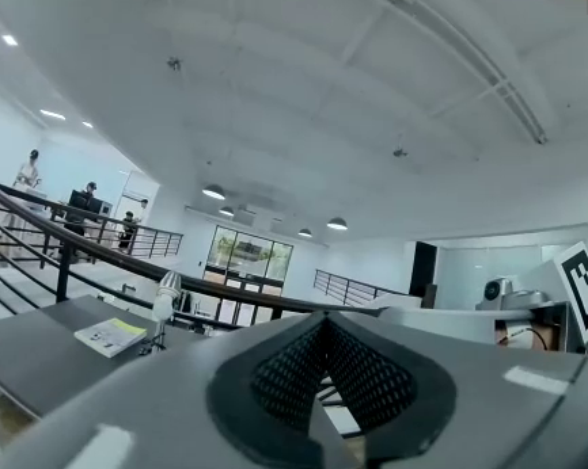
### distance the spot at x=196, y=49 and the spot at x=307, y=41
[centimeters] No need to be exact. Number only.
169

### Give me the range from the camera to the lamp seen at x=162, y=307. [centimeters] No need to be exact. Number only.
46

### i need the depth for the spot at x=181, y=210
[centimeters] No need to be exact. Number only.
701

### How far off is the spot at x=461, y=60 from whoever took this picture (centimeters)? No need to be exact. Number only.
118

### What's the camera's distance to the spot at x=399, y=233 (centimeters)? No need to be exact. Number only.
440

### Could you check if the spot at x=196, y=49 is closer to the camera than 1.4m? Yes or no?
No

